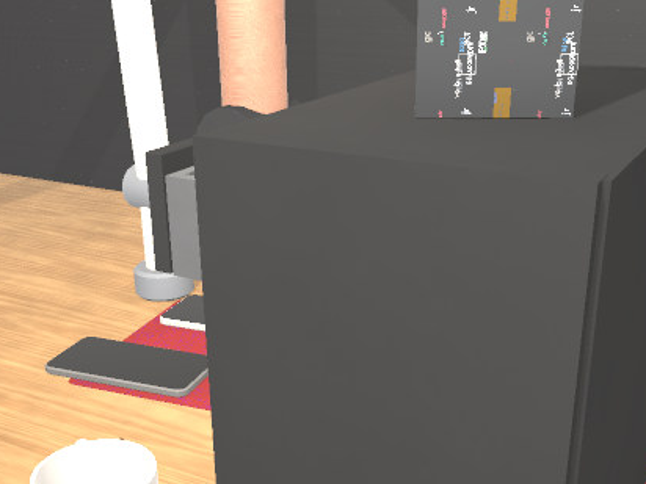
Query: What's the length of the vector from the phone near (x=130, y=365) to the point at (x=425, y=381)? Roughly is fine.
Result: Roughly 483 mm
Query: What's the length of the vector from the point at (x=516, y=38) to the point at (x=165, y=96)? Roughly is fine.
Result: Roughly 1059 mm
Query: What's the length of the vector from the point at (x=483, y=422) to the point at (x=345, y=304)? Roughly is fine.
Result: Roughly 88 mm
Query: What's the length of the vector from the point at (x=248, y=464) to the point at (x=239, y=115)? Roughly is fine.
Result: Roughly 628 mm
